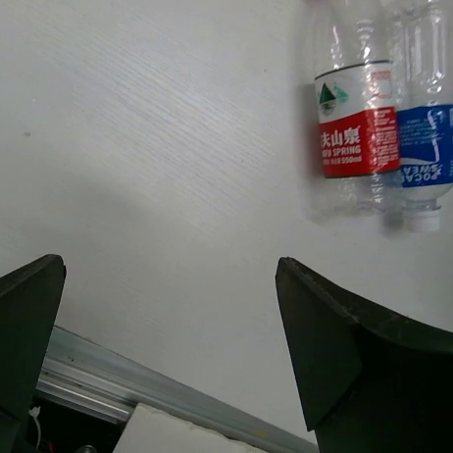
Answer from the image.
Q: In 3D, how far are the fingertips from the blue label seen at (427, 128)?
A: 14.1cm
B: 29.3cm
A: B
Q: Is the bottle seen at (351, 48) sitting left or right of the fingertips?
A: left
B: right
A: B
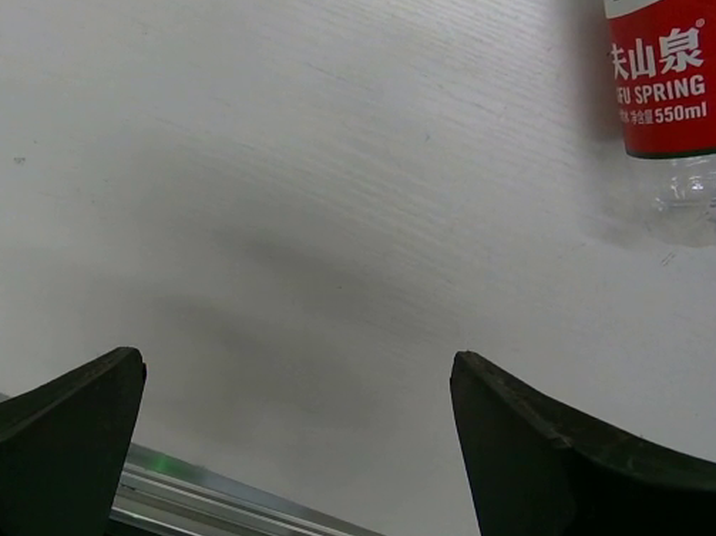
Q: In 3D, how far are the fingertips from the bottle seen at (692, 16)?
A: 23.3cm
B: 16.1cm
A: B
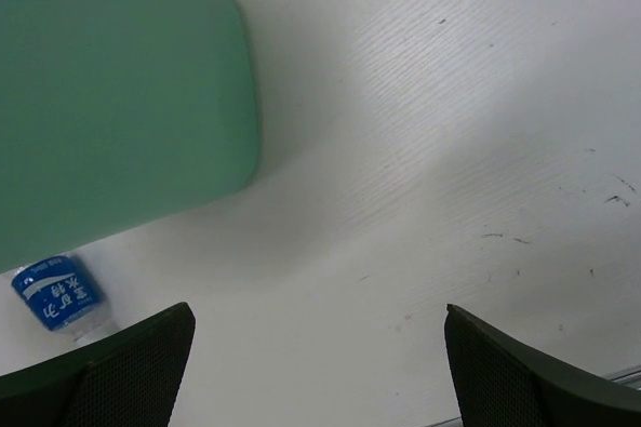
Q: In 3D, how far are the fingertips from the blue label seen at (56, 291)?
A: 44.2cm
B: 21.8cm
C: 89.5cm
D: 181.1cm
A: A
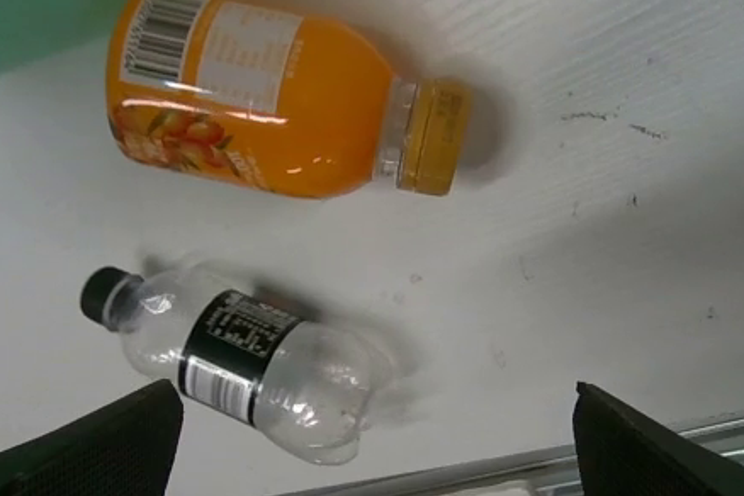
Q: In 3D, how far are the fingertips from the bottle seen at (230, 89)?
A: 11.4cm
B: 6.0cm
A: A
